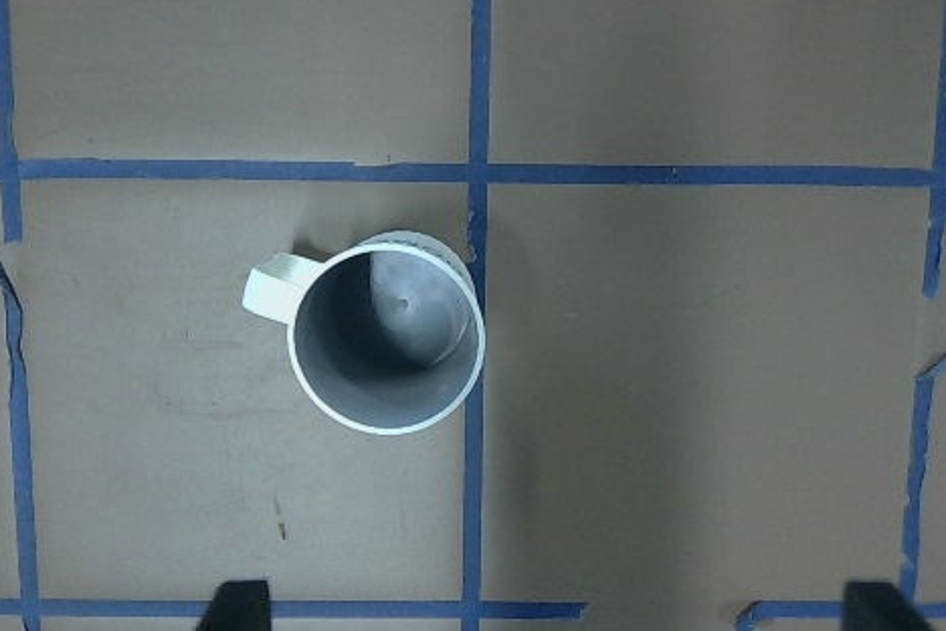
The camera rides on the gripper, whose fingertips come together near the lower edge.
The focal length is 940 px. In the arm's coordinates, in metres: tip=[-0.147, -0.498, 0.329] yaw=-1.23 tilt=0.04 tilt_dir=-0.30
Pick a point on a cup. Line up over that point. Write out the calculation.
Cup: at (383, 320)
Going straight down, the gripper lands at: (492, 325)
Error right in the picture ≈ -0.057 m
Error up in the picture ≈ 0.004 m
Picture right, in the arm's axes = (cos(yaw), sin(yaw)) = (cos(-1.23), sin(-1.23)) = (0.334, -0.942)
Picture up, in the arm's axes = (-sin(yaw), cos(yaw)) = (0.942, 0.334)
Move = error right * picture right + error up * picture up = -0.057 * (0.334, -0.942) + 0.004 * (0.942, 0.334) = (-0.015, 0.055) m
Target = tip + move = (-0.147, -0.498) + (-0.015, 0.055) = (-0.162, -0.443) m
Length of the move = sqrt((-0.015)^2 + 0.055^2) = 0.057 m
Lined up before the move (within 0.02 m)? 0.057 >= 0.02, so no
